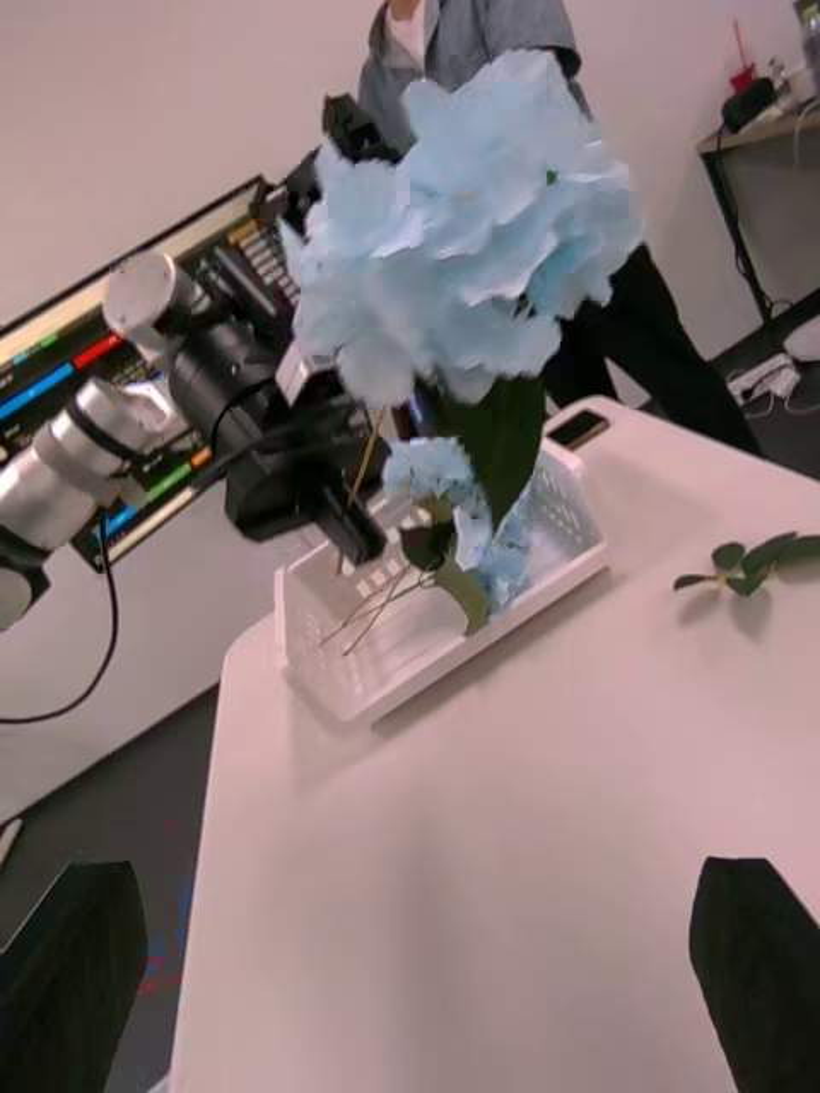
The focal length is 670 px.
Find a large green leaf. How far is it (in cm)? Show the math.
Pixel: (468, 593)
Endpoints: (444, 563), (482, 624)
Size in pixels = √((482 - 444)² + (624 - 563)²) = 72 px
True size ≈ 7.1 cm
Depth = focal length × true size / size in pixels = 670 × 7.1 / 72 = 66.1 cm
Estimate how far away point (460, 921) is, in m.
0.48
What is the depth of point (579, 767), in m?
0.52
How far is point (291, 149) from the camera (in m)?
2.02
